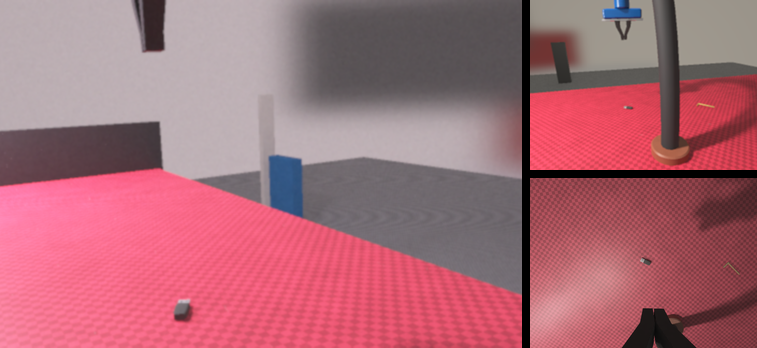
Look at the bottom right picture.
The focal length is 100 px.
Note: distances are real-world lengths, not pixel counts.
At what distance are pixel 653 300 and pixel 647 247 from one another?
0.625 ft

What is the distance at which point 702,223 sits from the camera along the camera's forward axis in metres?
0.315

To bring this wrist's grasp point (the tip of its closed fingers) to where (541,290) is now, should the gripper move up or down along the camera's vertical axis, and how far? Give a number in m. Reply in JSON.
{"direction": "down", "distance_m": 0.049}

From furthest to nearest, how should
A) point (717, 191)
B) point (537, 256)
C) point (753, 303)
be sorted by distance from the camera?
point (753, 303) → point (537, 256) → point (717, 191)

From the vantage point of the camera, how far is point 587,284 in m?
0.346

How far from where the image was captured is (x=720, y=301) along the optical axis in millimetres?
360

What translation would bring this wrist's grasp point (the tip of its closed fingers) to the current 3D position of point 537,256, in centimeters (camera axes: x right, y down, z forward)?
(-36.4, -6.9, 24.5)

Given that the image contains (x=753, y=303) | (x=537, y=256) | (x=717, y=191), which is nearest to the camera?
(x=717, y=191)

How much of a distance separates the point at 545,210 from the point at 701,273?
545mm

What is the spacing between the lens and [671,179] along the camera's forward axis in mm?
294

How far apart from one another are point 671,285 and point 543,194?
496mm

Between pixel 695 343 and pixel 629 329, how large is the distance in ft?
0.886

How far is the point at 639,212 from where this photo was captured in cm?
30.9

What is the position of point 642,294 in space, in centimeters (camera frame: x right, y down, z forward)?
(-0.3, 11.2, 35.4)

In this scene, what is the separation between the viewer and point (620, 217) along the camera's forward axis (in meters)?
0.311

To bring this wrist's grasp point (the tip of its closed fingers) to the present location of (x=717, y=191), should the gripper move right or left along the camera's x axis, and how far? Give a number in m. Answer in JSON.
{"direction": "right", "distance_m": 0.219}

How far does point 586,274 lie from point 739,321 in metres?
0.593

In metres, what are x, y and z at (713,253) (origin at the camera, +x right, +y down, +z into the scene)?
(0.237, -0.033, 0.331)

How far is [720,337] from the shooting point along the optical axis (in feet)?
1.265

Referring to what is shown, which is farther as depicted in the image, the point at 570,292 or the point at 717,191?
the point at 570,292

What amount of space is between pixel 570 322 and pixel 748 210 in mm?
725

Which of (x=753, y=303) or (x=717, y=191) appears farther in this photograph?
(x=753, y=303)

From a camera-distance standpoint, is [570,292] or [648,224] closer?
[648,224]

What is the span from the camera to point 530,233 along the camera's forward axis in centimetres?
31.7

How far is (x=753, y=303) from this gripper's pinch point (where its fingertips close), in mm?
495

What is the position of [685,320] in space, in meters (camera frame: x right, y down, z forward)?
(0.158, 0.220, 0.373)

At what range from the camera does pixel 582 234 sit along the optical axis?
319 mm
